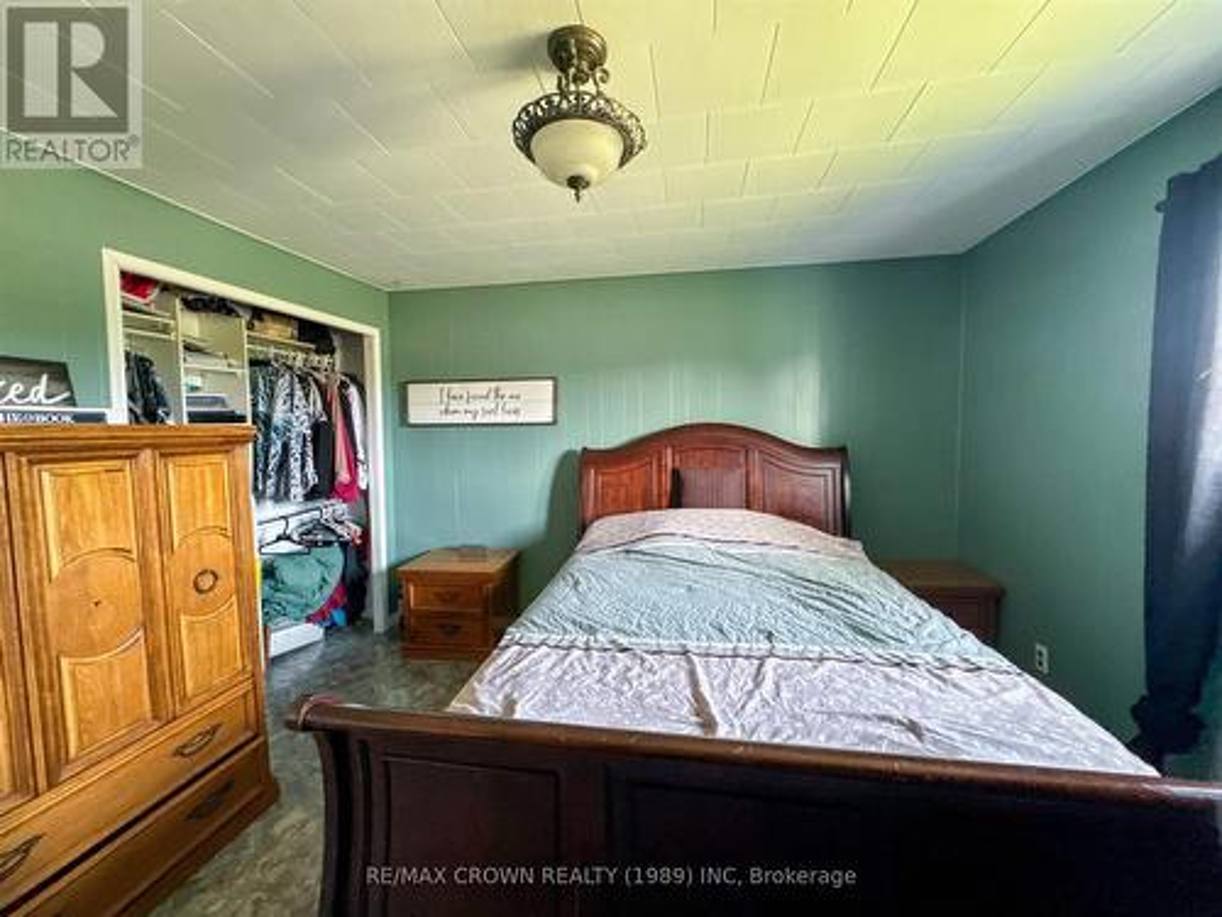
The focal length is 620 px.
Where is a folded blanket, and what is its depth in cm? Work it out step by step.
Location: (299, 583)
Edges: (265, 610), (340, 551)
Size in the image = sqrt((340 - 265)^2 + (610 - 551)^2) = 95 px
Actual size: about 47.7 cm
Depth = focal length * actual size / size in the image = 620 * 47.7 / 95 = 311.3 cm
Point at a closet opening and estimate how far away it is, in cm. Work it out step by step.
Location: (289, 421)
Edges: (108, 250), (387, 627)
Size in the image = sqrt((387 - 108)^2 + (627 - 250)^2) = 469 px
Actual size: about 236.3 cm
Depth = focal length * actual size / size in the image = 620 * 236.3 / 469 = 312.4 cm
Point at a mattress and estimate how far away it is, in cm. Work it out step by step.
Location: (768, 651)
Edges: (529, 612), (1149, 769)
Size in the image = sqrt((1149 - 529)^2 + (769 - 612)^2) = 640 px
Actual size: about 179.9 cm
Depth = focal length * actual size / size in the image = 620 * 179.9 / 640 = 174.3 cm
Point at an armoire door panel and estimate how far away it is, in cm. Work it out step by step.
Location: (89, 605)
Edges: (79, 460), (101, 759)
Size in the image = sqrt((101 - 79)^2 + (759 - 460)^2) = 300 px
Actual size: about 78.0 cm
Depth = focal length * actual size / size in the image = 620 * 78.0 / 300 = 161.2 cm
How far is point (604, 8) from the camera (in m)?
1.43
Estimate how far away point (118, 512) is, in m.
1.67
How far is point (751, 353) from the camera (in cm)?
313.0
